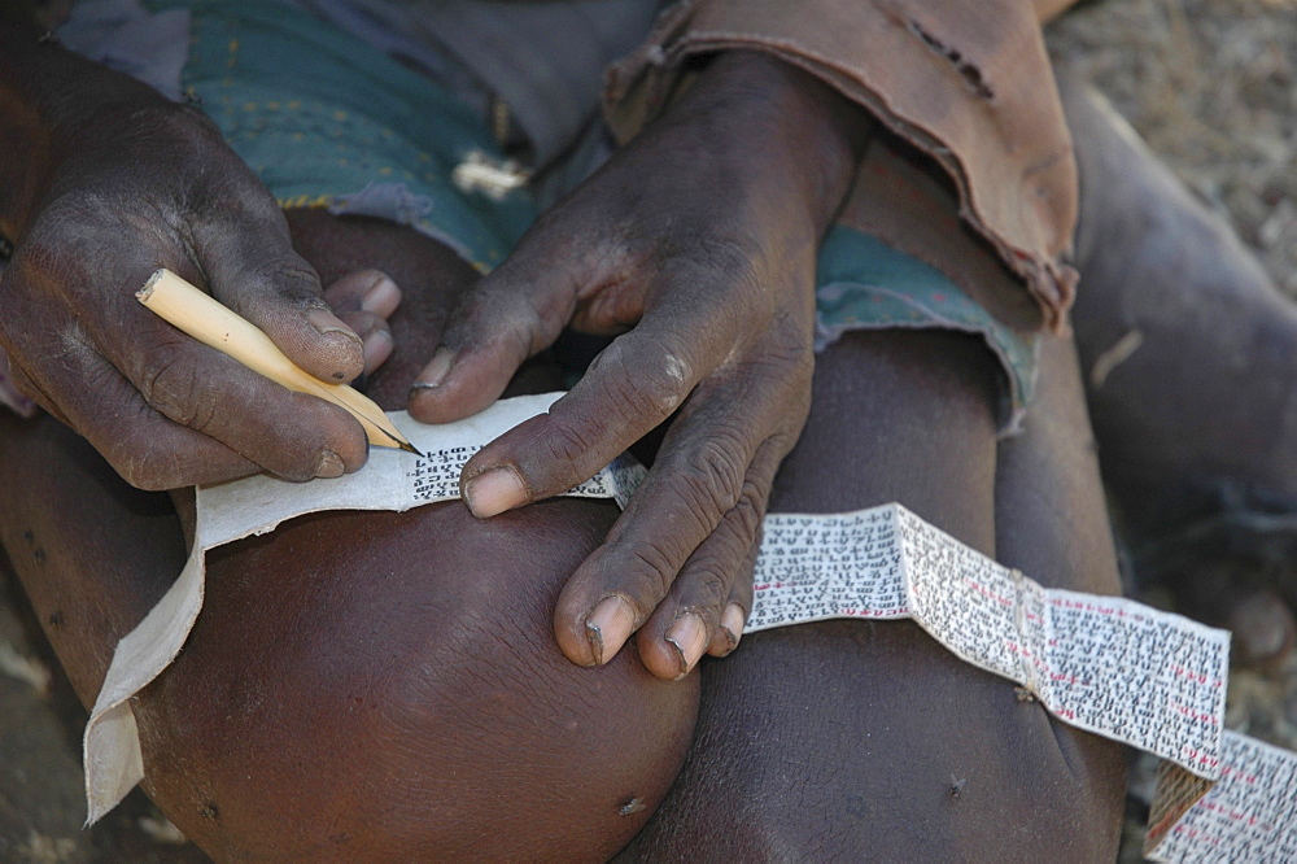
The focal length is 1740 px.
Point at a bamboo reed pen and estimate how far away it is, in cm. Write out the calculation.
Position in the image: (257, 352)
Edges: (145, 284), (420, 453)
Size in pixels = √((420 − 145)² + (453 − 284)²) = 323 px
True size ≈ 9.2 cm
Distance = focal length × true size / size in pixels = 1740 × 9.2 / 323 = 49.6 cm
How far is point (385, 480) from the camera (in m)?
0.53
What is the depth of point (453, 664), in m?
0.51
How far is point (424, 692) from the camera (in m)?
0.50
